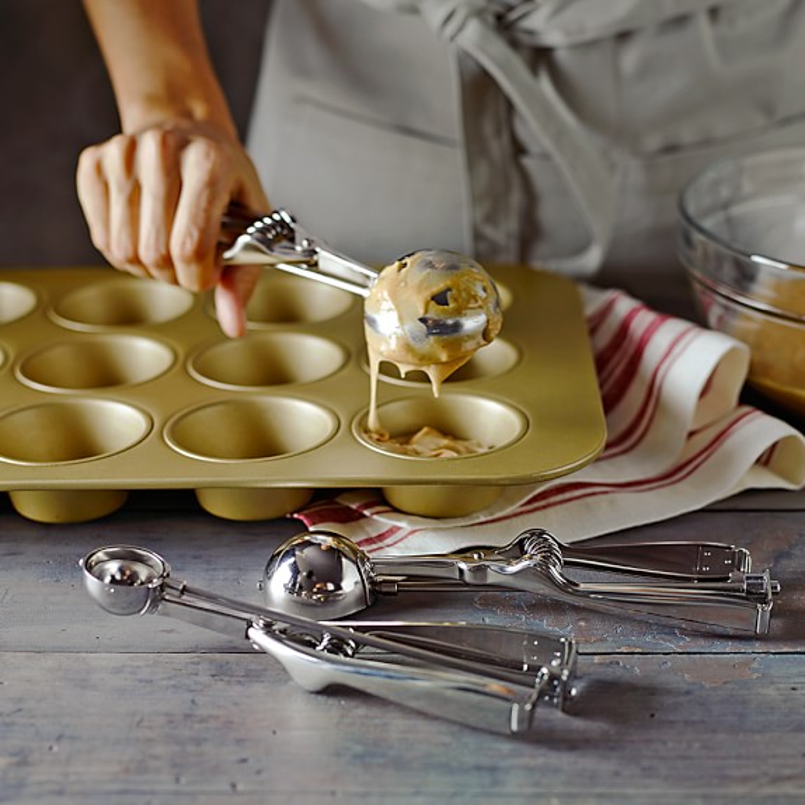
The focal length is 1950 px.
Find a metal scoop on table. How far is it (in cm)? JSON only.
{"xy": [536, 571], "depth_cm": 76.4}
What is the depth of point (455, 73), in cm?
100.8
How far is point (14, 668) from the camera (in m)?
0.738
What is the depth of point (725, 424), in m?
0.893
